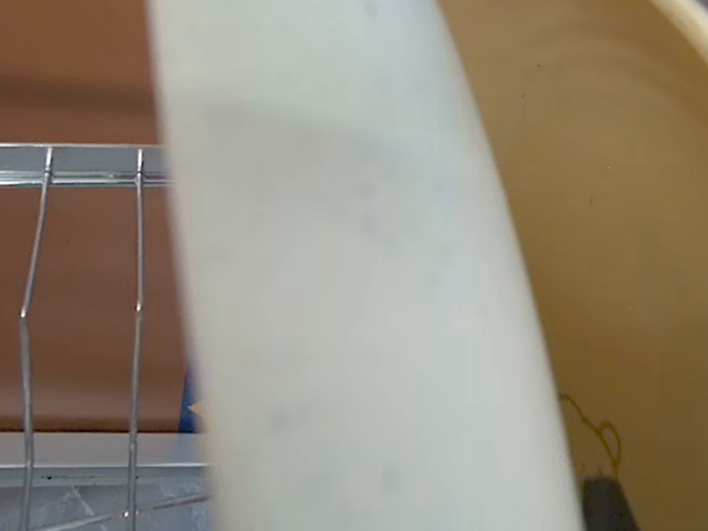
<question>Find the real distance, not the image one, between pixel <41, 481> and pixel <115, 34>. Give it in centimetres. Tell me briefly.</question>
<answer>The distance of pixel <41, 481> from pixel <115, 34> is about 28.3 cm.</answer>
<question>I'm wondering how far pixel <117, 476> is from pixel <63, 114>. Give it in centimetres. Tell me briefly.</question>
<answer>A straight line from pixel <63, 114> to pixel <117, 476> would be 23.7 cm long.</answer>
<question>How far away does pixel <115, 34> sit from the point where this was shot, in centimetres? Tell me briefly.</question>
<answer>Pixel <115, 34> has a depth from the camera of 35.0 cm.</answer>
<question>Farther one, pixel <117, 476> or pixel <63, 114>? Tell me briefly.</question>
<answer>Of pixel <117, 476> and pixel <63, 114>, the more distant from the viewpoint is pixel <117, 476>.</answer>
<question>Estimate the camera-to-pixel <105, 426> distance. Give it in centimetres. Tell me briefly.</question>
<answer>Looking through the camera, pixel <105, 426> is about 57.1 cm away.</answer>
